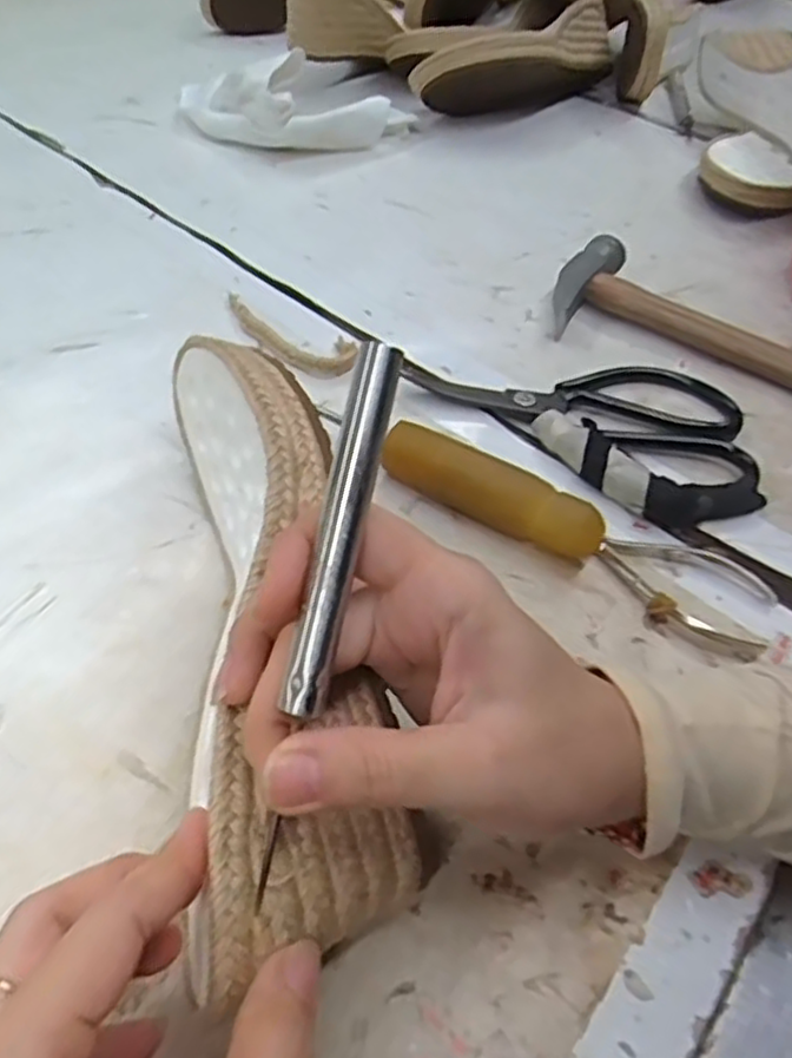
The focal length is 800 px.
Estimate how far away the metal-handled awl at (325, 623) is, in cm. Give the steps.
Opposite edges: (383, 342), (257, 900)
Actual span ~ 15.3 cm
Span in the image = sqrt((383 - 257)**2 + (900 - 342)**2) = 572 px
Distance from the camera = focal length * actual span / span in the image = 800 * 15.3 / 572 = 21.4 cm
